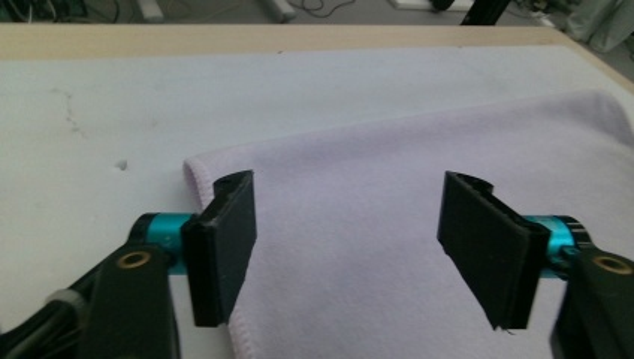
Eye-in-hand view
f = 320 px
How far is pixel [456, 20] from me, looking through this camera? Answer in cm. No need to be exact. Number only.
204
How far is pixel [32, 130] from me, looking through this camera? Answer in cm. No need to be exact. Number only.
16
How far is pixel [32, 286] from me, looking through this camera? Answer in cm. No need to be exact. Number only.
12
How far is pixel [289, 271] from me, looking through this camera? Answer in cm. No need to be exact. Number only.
15
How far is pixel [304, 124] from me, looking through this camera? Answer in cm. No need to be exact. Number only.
21
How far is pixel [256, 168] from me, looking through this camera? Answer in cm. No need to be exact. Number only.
18
